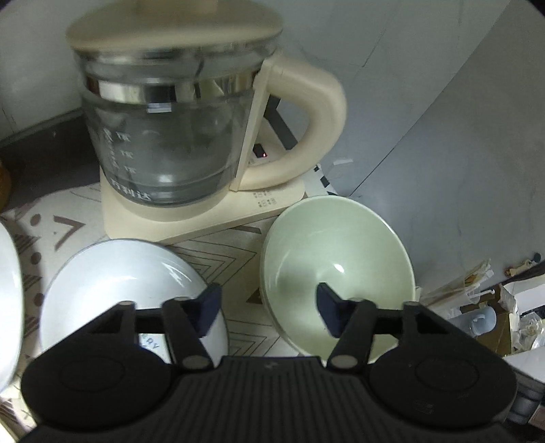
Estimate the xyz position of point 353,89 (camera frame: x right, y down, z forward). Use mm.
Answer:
(172, -285, 449)

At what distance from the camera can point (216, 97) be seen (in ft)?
0.444

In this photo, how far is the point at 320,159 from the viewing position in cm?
19.8

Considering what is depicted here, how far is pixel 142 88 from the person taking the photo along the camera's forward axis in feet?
0.360

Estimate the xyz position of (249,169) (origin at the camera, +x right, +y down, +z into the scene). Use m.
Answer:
(-0.021, -0.057, 0.246)

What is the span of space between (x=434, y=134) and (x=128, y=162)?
2.723 ft

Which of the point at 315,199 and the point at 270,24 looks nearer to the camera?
the point at 270,24

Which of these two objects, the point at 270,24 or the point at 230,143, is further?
the point at 230,143

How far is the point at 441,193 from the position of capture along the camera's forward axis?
686 mm

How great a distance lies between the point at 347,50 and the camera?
343 mm

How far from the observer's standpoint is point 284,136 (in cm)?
36.6

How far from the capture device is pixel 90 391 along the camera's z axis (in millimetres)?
39

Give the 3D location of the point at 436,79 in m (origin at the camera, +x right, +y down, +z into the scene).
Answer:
(0.456, -0.406, 0.496)

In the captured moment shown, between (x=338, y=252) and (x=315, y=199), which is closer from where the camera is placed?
(x=315, y=199)

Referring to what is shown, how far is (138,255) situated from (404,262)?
254mm

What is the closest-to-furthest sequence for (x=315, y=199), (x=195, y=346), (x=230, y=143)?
(x=195, y=346) → (x=230, y=143) → (x=315, y=199)

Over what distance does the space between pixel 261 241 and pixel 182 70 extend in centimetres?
19.8

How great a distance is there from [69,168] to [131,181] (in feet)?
0.535

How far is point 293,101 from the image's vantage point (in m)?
0.155

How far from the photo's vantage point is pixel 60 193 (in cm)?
22.2

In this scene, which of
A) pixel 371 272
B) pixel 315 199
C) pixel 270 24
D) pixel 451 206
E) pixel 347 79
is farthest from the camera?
pixel 451 206

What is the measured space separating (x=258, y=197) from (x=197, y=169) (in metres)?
0.099

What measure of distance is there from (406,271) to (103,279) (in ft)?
0.954
